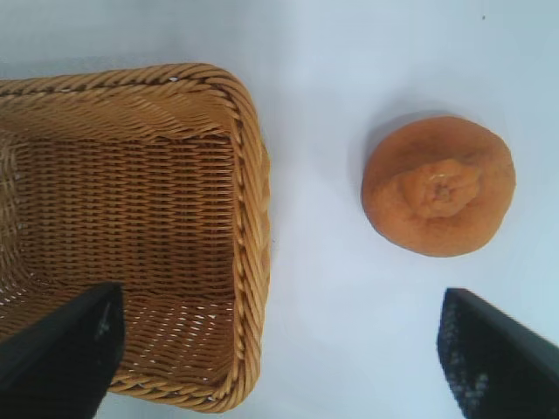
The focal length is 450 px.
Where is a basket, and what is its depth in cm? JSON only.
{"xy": [134, 170], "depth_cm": 34.7}
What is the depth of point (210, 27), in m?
0.326
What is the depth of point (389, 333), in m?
0.303
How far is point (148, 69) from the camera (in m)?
0.245
